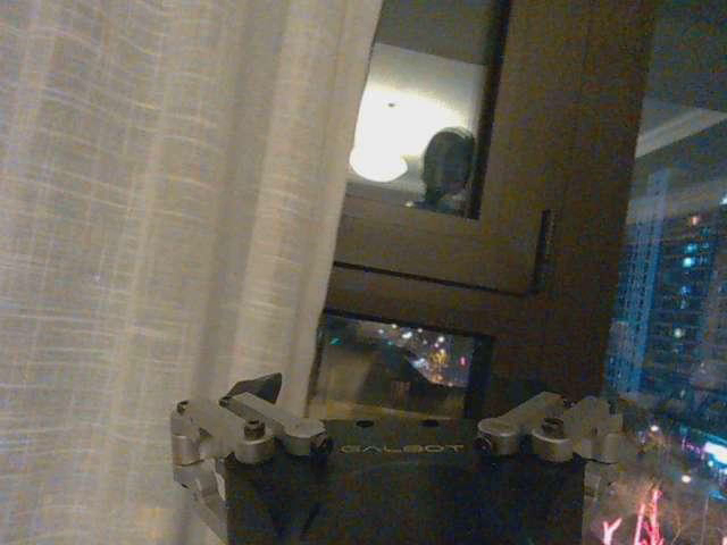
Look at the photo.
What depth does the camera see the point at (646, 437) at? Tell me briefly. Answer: 22.0 in, roughly.
